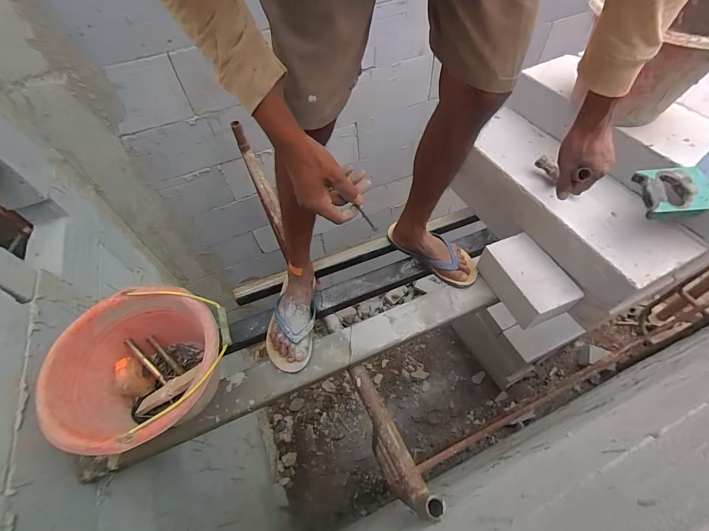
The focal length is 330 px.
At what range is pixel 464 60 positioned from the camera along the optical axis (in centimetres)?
46.7

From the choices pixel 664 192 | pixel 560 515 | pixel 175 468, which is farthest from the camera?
pixel 175 468

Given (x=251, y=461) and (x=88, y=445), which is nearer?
(x=88, y=445)

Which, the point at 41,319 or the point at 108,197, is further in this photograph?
the point at 108,197

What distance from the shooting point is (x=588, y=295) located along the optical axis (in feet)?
2.378

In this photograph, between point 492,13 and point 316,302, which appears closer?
point 492,13

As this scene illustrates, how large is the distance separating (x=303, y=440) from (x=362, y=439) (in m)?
0.463

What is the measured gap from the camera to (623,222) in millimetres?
727

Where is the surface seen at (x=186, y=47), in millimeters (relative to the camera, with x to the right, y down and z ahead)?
(-521, -675, 1015)

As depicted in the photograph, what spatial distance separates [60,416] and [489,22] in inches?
35.97

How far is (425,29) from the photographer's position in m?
1.271

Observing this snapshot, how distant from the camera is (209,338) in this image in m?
0.622

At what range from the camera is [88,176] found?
1243 mm

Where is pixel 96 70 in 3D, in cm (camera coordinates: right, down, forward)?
(-79.6, -60.5, 101.4)

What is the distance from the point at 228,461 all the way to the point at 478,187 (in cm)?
158.9

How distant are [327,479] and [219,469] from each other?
107.2cm

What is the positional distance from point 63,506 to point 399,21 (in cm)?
172.8

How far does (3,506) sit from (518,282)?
1.058 meters

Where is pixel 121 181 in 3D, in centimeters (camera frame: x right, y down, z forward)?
(-101.1, -36.4, 142.4)

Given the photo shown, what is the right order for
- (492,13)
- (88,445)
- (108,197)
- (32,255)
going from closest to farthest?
(492,13) < (88,445) < (32,255) < (108,197)

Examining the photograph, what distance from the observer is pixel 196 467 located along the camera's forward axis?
126.8 centimetres

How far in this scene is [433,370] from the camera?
8.267ft

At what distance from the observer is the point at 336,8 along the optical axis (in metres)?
0.407
